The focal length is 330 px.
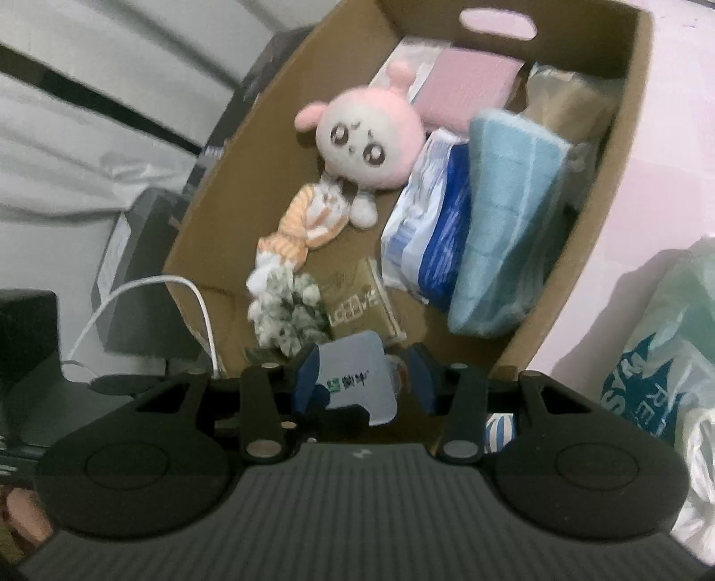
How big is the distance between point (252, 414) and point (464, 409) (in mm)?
49

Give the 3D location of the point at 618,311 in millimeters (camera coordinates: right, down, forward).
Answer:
(177, 21, 178)

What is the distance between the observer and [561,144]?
0.560ft

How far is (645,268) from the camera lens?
171 millimetres

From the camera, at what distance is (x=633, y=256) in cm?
17.8

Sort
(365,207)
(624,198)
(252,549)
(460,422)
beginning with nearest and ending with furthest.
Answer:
(252,549)
(460,422)
(624,198)
(365,207)

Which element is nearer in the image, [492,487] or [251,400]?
[492,487]

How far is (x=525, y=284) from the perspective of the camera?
0.648 feet

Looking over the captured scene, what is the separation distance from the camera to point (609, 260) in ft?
0.619

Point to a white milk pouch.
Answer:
(358, 380)

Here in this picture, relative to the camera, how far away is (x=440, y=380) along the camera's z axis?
98mm

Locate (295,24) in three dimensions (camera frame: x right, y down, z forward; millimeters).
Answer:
(-292, -1128, 1113)

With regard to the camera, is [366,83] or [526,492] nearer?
[526,492]

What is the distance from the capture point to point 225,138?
22.97 inches

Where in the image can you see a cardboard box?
(595, 233)

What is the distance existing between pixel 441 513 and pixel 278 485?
2.6cm

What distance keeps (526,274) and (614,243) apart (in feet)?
0.262

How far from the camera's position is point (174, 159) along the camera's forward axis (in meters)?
1.023

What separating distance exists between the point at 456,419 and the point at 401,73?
30.0cm

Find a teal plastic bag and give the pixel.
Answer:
(662,349)

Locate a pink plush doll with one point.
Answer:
[371, 143]
